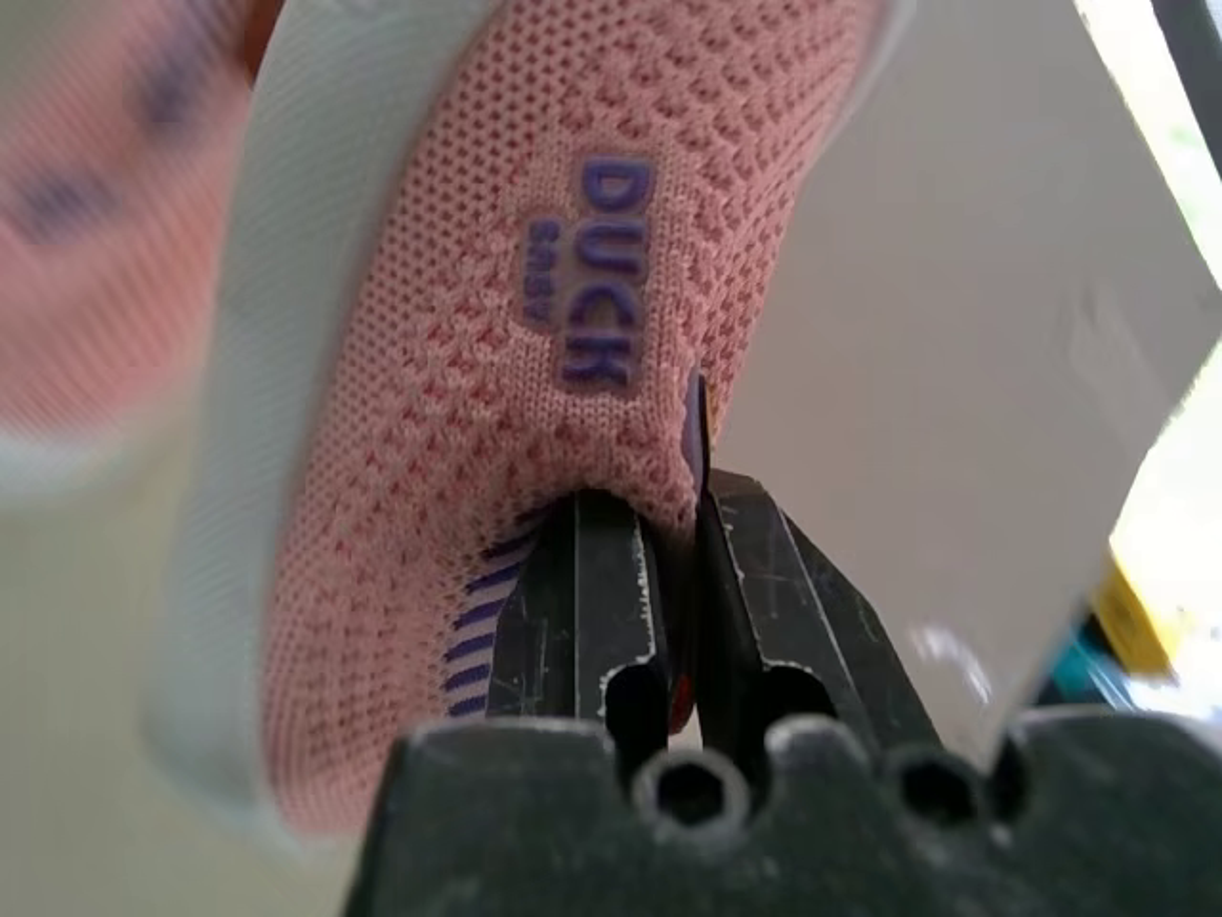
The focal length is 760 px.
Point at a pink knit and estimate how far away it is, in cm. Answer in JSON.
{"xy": [451, 430], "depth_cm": 7.8}
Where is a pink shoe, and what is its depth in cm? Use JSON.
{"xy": [510, 218], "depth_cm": 7.5}
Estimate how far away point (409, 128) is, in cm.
7.5
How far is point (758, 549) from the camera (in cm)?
7.2
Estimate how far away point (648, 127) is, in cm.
7.4
